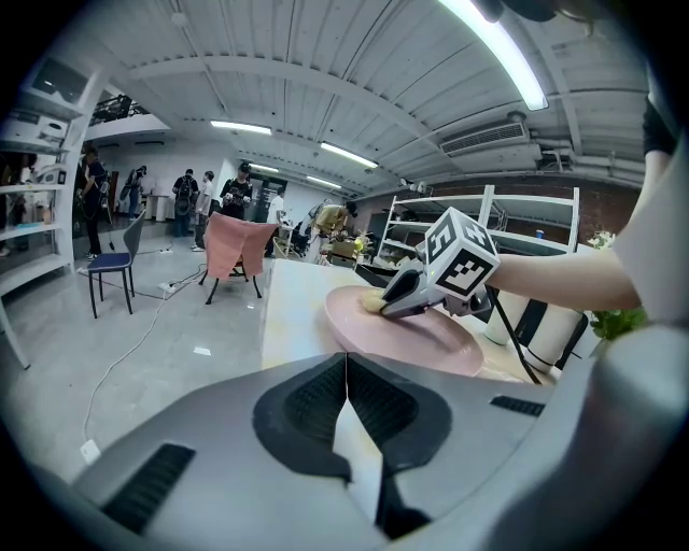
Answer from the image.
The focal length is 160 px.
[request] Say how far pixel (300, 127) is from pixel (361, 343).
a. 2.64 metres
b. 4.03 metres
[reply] b. 4.03 metres
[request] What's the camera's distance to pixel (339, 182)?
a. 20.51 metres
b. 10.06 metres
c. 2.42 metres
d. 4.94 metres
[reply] d. 4.94 metres
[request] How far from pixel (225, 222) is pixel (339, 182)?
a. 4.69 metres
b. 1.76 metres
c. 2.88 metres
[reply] a. 4.69 metres
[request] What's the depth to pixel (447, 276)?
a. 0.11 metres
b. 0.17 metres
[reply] b. 0.17 metres
